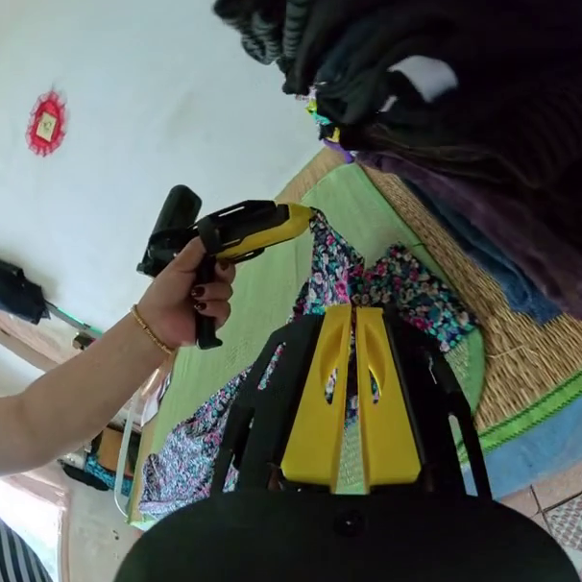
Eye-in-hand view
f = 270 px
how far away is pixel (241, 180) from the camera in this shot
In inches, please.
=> About 53.8 in from the camera.
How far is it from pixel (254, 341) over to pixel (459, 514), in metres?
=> Around 0.740 m.
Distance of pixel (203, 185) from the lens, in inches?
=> It's 54.5 in away.
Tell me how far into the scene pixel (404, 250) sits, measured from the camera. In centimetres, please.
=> Around 41.2 cm.
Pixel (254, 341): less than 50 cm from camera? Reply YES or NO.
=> NO.
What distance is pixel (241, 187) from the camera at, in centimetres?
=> It's about 139.3 cm away.
